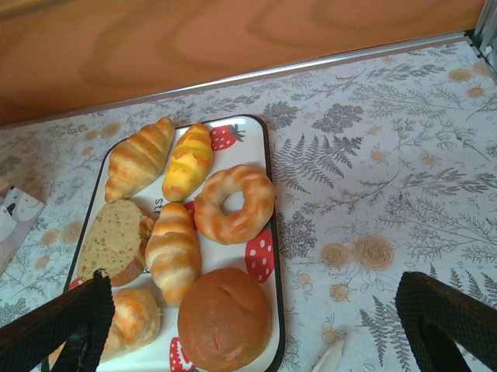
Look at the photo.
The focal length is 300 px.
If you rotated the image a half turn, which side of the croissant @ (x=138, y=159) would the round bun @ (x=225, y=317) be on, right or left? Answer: Left.
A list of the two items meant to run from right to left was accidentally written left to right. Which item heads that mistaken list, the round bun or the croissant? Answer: The croissant.
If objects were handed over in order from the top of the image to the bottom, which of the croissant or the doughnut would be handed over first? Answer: The croissant.
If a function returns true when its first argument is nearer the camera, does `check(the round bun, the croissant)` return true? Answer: Yes.
